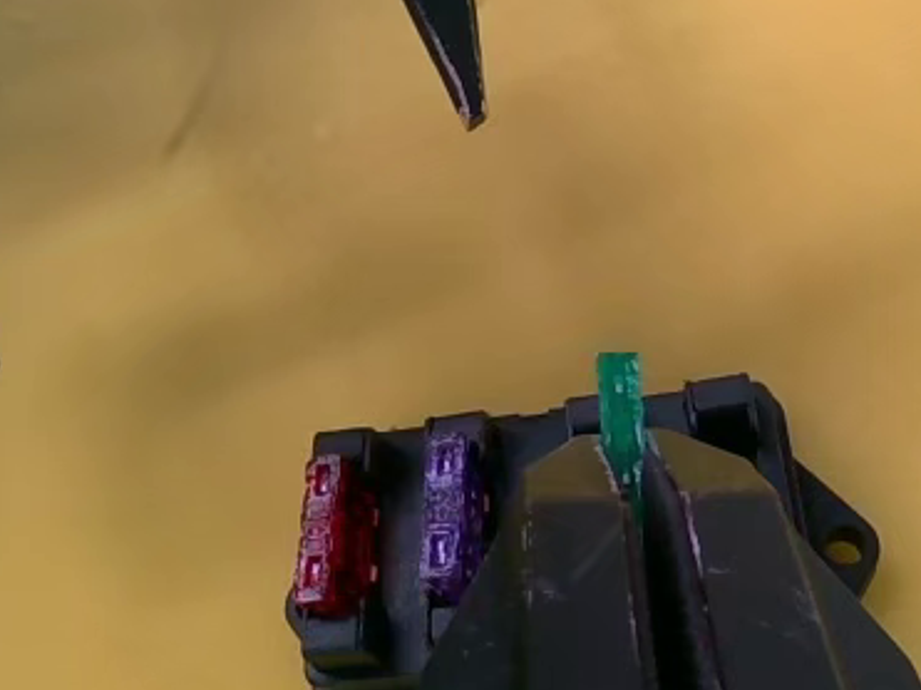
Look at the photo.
How far is the red fuse at (336,567) away from the green fuse at (619,366)? Use cm. Leave out the unit.
=> 4.4
Before I go further, how long is the red fuse at (336,567)? Use cm. Leave out the unit.
=> 2.1
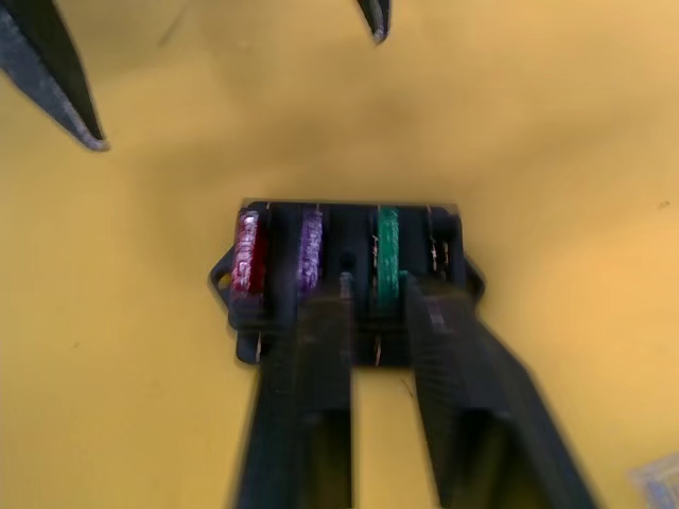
How far is the green fuse at (387,214) away from the greyish-purple fuse at (312,217)? Use cm. Leave out the unit.
=> 2.1
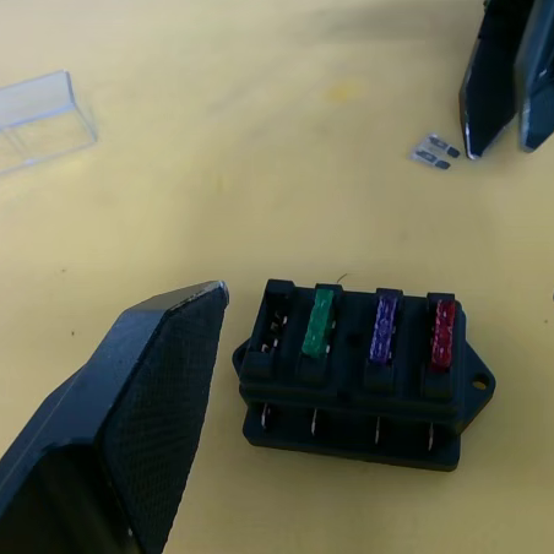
How far is the purple fuse at (386,309) away from the black fuse box at (373,376)? Use cm. Leave out the unit.
=> 2.0
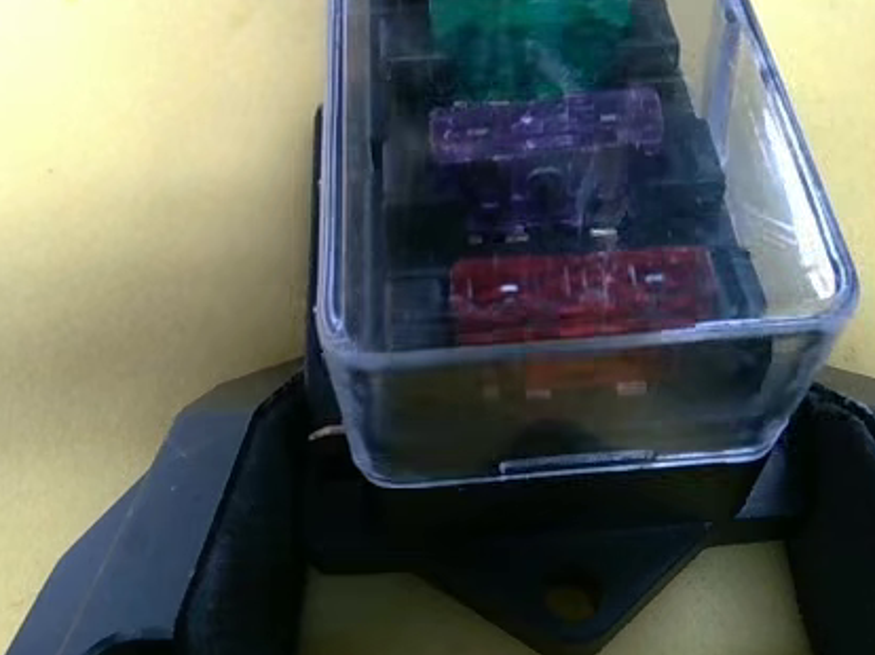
How far is the red fuse at (512,298) away from the green fuse at (531,39)? Use cm. Leave out the unit.
=> 3.3
